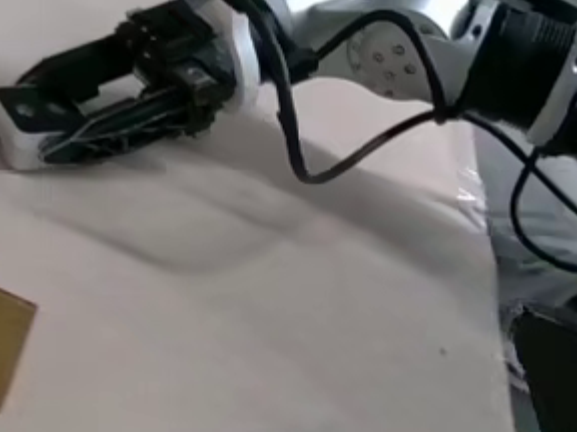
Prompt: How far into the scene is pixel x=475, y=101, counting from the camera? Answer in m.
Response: 0.412 metres from the camera.

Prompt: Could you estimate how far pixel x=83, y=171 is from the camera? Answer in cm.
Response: Pixel x=83, y=171 sits about 37.0 centimetres away.

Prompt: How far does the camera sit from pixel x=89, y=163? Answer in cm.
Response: 37.7 centimetres or so.

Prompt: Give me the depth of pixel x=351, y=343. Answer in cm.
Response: 35.2 centimetres from the camera.

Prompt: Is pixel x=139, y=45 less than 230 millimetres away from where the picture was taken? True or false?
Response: false

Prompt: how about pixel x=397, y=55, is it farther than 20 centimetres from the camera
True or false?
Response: true

